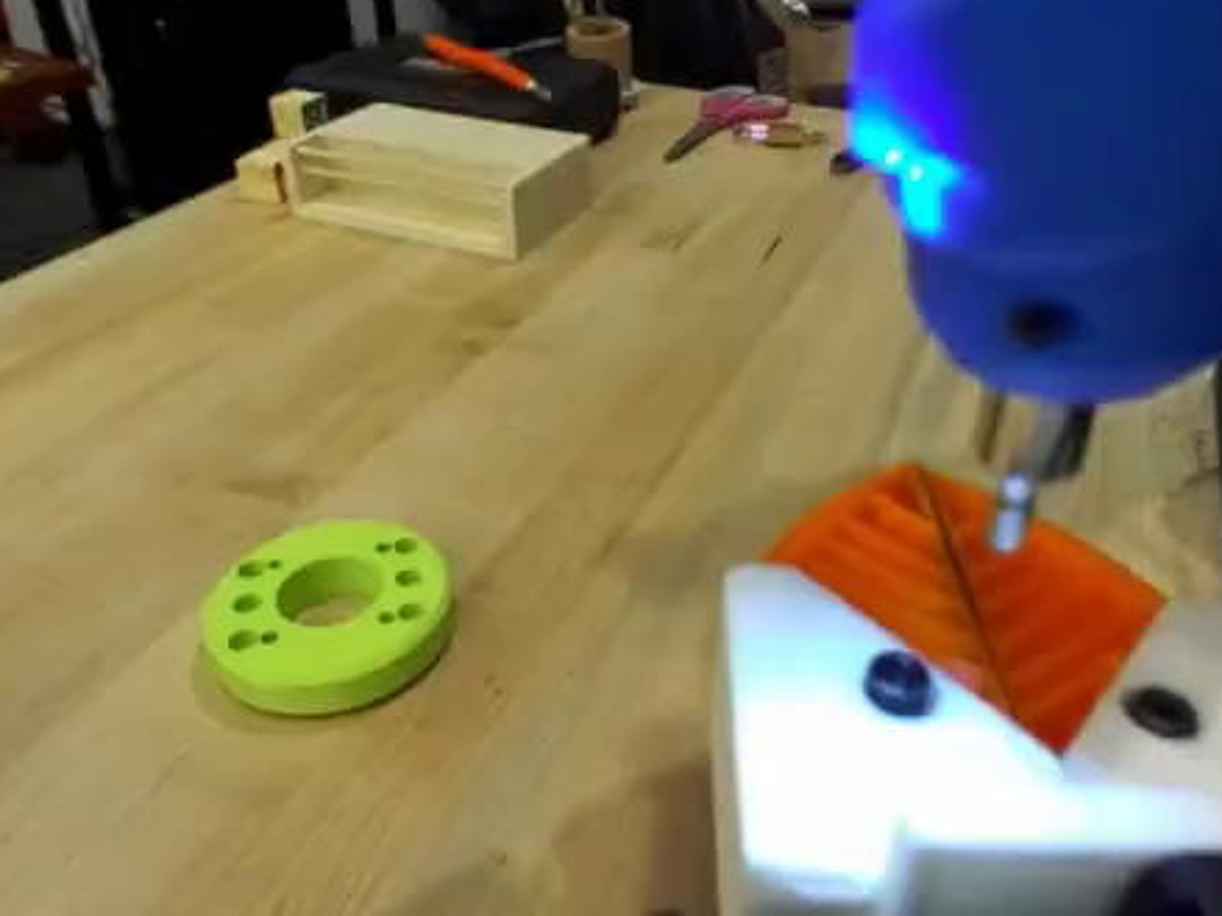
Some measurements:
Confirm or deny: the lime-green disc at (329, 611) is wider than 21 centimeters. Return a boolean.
false
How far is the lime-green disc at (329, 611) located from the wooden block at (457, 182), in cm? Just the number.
36.8
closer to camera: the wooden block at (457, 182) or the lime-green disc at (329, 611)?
lime-green disc
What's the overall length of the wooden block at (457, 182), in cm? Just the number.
21.0
